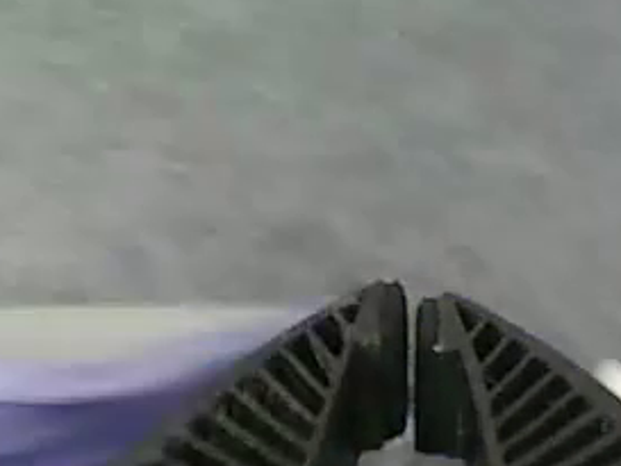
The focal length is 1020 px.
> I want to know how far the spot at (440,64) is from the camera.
About 0.415m.
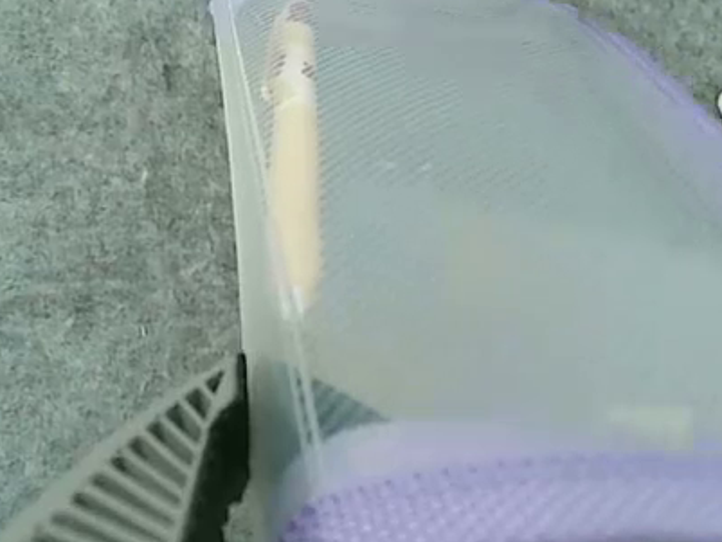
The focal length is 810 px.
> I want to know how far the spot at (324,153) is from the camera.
About 0.217m.
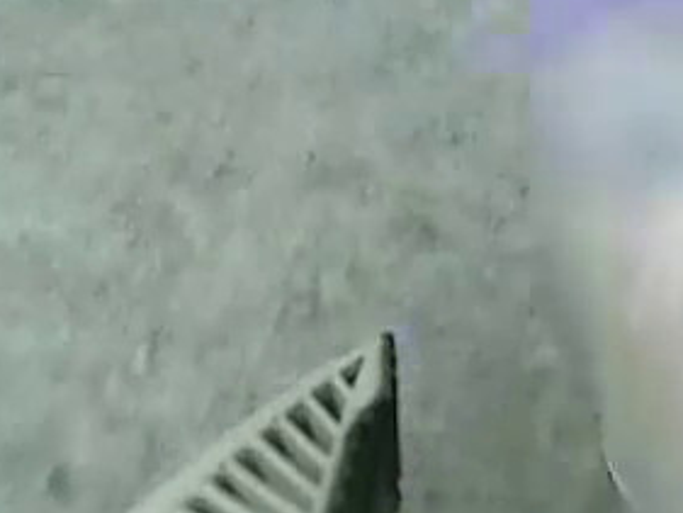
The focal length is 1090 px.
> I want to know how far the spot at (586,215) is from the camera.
About 0.373m.
